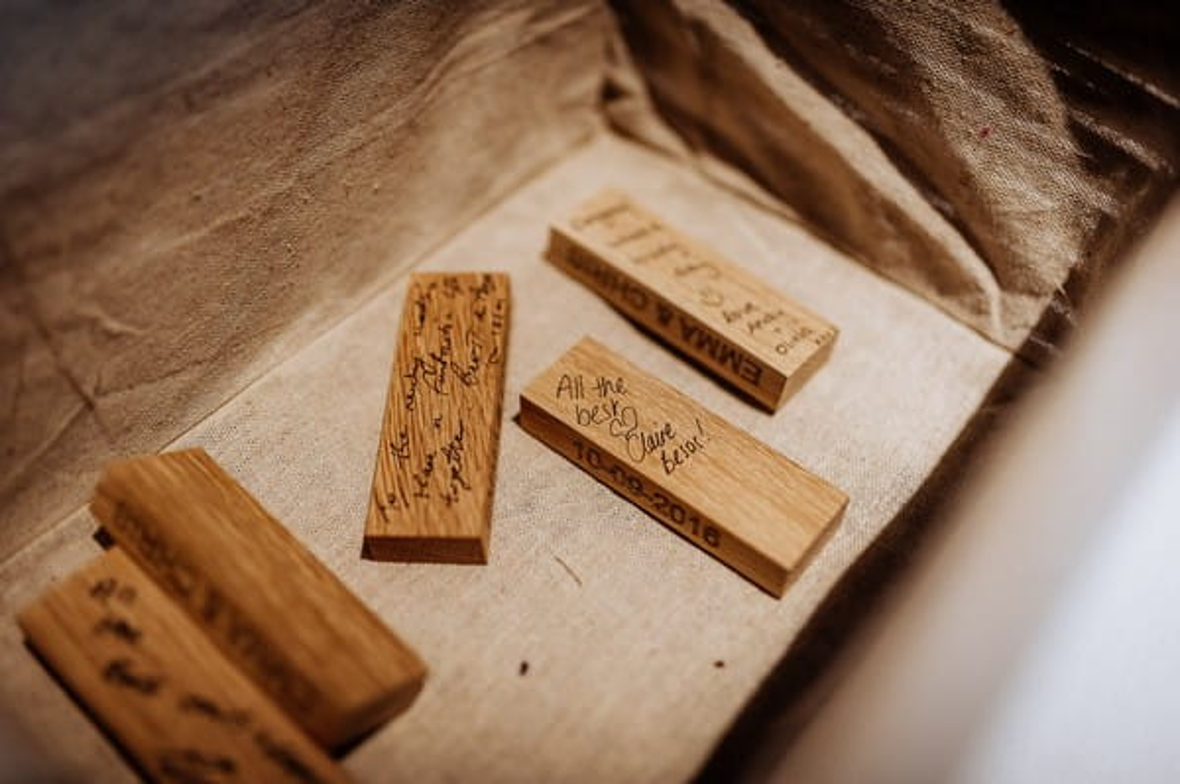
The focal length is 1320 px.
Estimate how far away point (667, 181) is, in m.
0.353
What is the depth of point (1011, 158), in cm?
29.2
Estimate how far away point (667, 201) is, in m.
0.348
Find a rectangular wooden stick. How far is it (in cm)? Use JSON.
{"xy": [260, 592], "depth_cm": 24.6}
